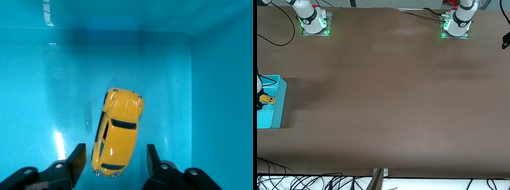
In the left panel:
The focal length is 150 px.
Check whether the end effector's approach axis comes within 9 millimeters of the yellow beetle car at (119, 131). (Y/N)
N.
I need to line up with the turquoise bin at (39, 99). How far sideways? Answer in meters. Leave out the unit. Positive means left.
0.094
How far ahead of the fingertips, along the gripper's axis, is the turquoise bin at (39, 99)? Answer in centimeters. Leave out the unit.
2.6
